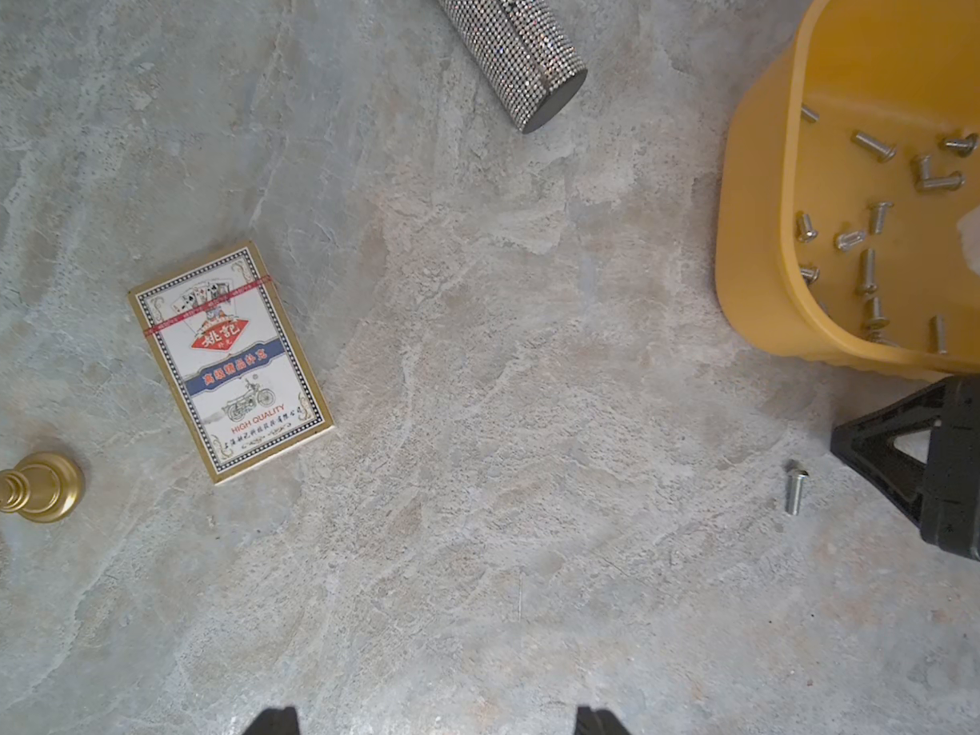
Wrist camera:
Q: What's the hand-relative offset to the dozen screws seen at <869, 282>? (Unit: inches)
A: Roughly 9.0 in right, 0.7 in up and 8.9 in forward.
Q: Along the line the hand is pointing, how far ahead of the fingertips does the card pack seen at <229, 360> lie? (Unit: inches)
A: Around 6.1 in forward.
Q: Where does the card pack seen at <229, 360> sit, left or right, with respect to the gripper?
A: Left, I think.
